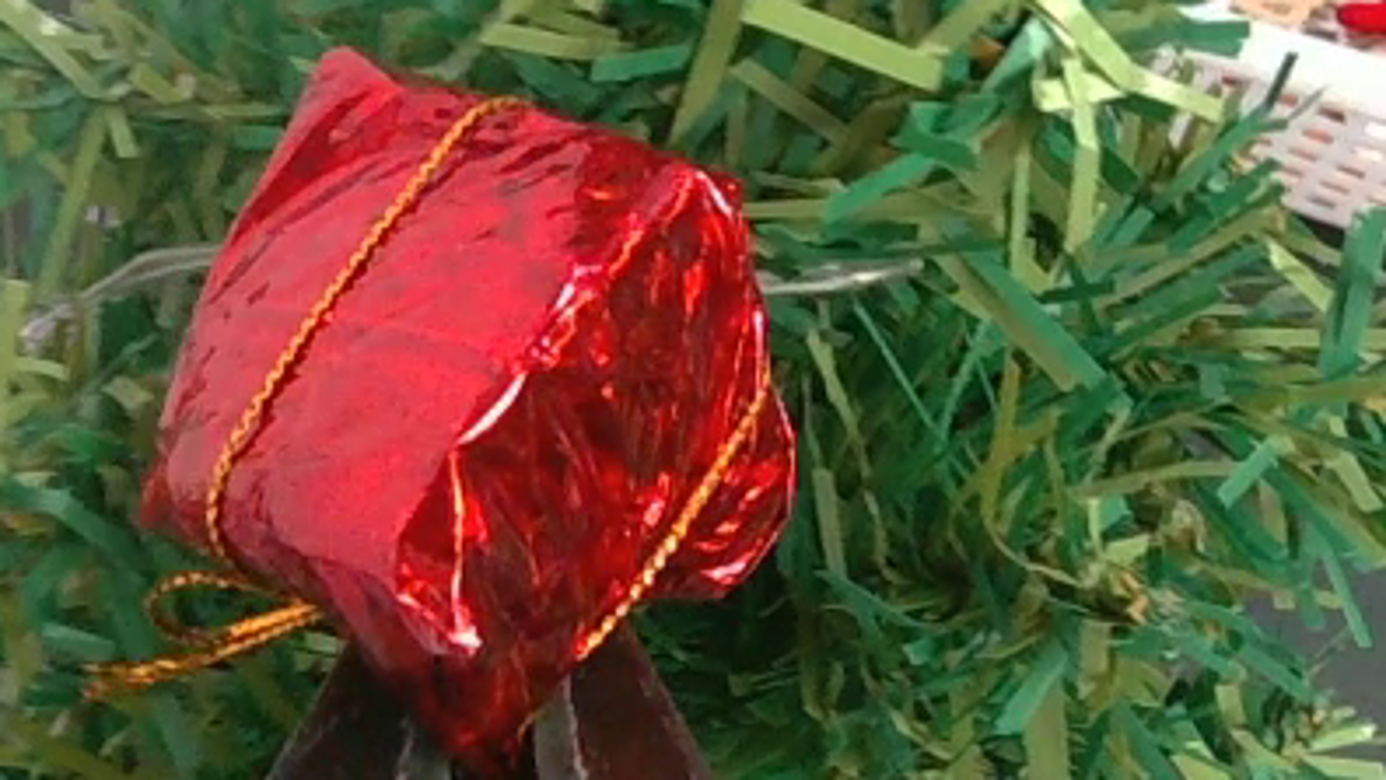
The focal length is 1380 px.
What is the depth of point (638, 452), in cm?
7.9
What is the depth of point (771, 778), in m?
0.128
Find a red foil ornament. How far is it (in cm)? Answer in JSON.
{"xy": [526, 431], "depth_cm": 7.5}
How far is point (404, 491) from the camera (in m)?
0.071
